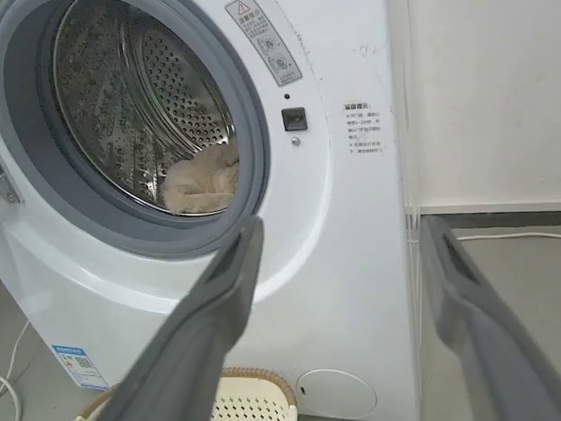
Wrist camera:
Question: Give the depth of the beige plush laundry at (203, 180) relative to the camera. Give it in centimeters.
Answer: Around 63.5 centimeters.

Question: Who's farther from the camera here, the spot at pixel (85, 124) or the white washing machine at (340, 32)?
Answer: The spot at pixel (85, 124).

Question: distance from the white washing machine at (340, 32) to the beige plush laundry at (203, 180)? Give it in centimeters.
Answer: Around 38.4 centimeters.

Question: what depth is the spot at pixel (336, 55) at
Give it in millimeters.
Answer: Around 311 millimeters.

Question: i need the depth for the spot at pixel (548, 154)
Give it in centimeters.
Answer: Around 77.2 centimeters.

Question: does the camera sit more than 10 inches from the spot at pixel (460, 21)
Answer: Yes.

